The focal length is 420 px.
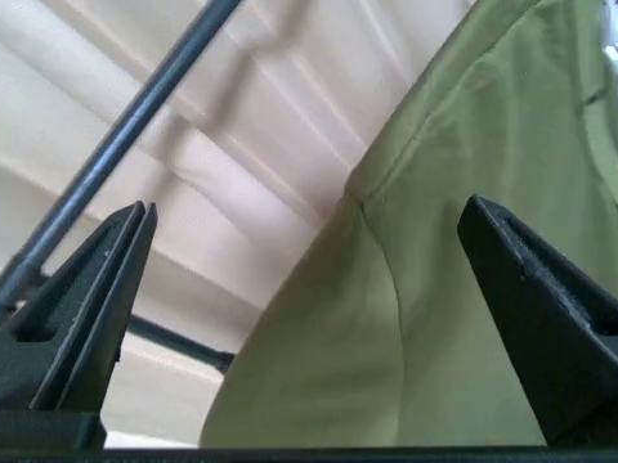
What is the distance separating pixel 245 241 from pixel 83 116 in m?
0.344

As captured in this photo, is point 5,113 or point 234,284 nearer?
point 5,113

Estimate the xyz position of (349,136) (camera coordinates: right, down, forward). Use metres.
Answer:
(0.076, -0.185, 0.836)

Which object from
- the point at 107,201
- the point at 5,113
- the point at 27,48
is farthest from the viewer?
the point at 107,201

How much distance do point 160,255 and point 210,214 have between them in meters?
0.107

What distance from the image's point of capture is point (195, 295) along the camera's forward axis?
73.1 cm

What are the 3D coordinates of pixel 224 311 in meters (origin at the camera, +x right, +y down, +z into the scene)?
(-0.160, 0.150, 0.788)

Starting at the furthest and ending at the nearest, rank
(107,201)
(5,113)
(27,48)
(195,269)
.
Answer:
(195,269), (107,201), (5,113), (27,48)

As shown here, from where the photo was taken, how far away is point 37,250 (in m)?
0.344

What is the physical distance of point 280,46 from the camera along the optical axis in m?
0.671

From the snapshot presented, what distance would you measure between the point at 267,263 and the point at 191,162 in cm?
32.7

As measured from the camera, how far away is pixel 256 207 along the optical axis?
25.33 inches

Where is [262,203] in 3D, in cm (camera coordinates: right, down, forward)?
(-7.3, -4.3, 64.1)

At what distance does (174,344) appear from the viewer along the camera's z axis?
1.564 ft

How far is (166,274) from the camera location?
0.683 metres

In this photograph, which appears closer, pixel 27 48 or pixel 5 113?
pixel 27 48

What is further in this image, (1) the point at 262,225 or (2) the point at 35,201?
(1) the point at 262,225

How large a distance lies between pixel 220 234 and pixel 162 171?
16.7cm

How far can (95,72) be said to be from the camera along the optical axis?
1.383ft

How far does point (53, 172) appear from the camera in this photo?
1.744ft

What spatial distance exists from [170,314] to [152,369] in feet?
0.446

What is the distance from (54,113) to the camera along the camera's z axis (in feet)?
1.613

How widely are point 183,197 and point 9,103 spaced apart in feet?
0.841
